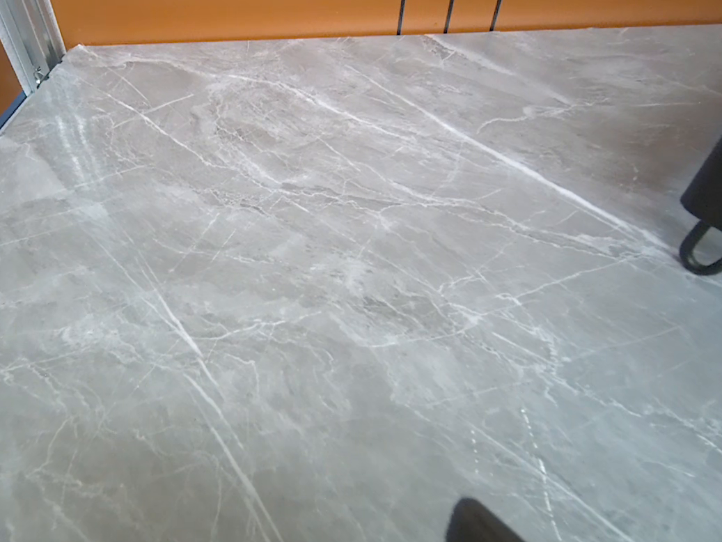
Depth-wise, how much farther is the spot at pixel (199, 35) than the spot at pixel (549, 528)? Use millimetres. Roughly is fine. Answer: 240
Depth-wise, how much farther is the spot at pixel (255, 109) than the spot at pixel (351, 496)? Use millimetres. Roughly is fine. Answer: 147
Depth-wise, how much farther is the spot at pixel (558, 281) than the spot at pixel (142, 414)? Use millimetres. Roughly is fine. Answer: 65
